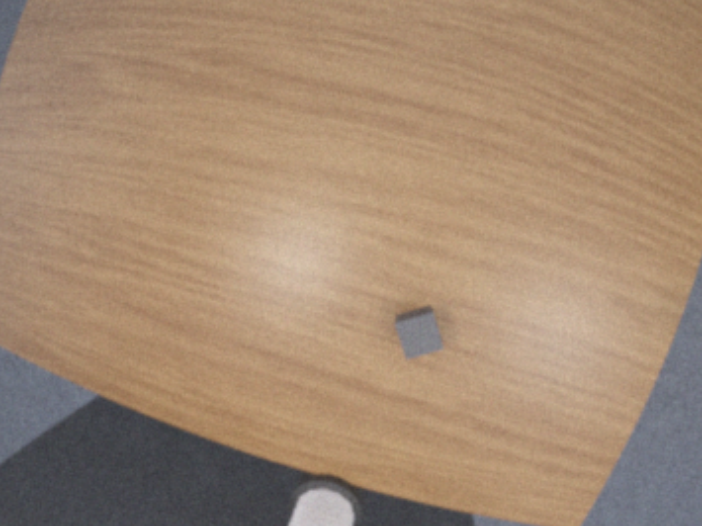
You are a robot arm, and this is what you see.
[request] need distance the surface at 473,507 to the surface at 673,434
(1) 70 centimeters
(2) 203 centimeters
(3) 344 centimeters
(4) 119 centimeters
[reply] (4)
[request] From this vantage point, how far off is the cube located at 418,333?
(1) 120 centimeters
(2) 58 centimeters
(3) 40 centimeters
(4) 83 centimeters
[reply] (3)
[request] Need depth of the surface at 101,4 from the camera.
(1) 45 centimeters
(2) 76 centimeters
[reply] (1)
